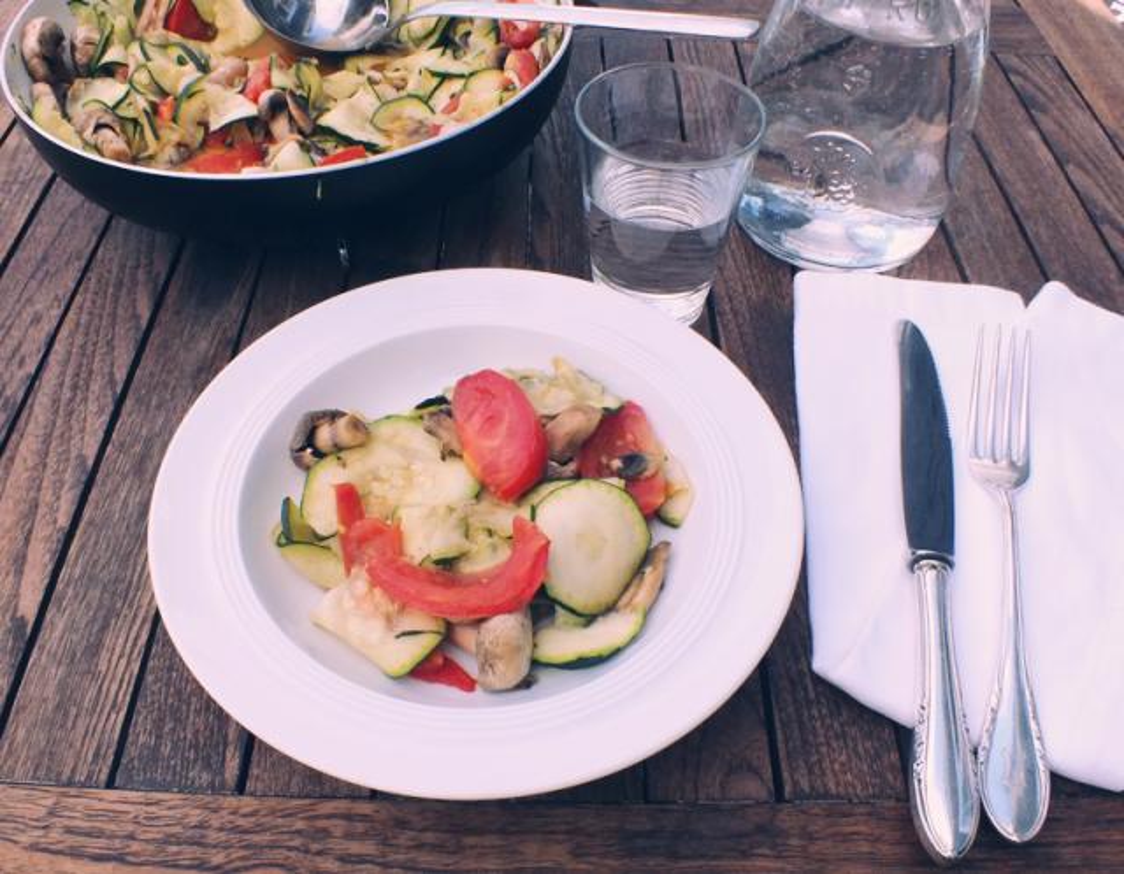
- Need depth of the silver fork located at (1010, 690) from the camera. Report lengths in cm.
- About 45.0 cm from the camera.
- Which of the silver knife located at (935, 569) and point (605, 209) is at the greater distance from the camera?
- I think point (605, 209).
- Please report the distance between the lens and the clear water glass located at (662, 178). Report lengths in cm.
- 54.9 cm, roughly.
